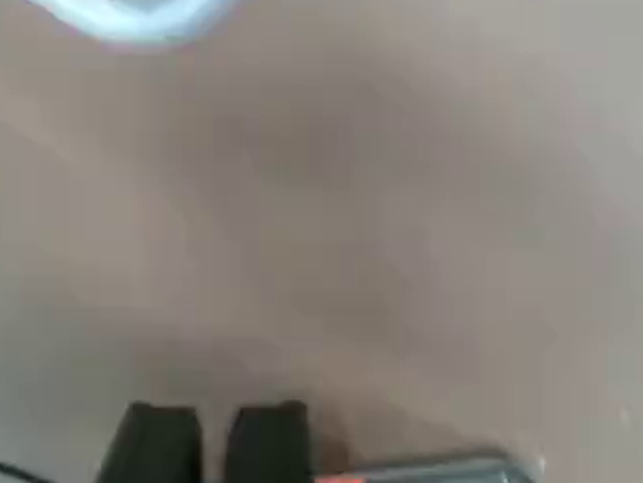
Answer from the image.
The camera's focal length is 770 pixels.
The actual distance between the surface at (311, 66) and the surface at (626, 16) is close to 0.08 m.
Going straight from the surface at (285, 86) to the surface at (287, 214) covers 0.04 m.
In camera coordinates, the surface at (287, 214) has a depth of 0.23 m.
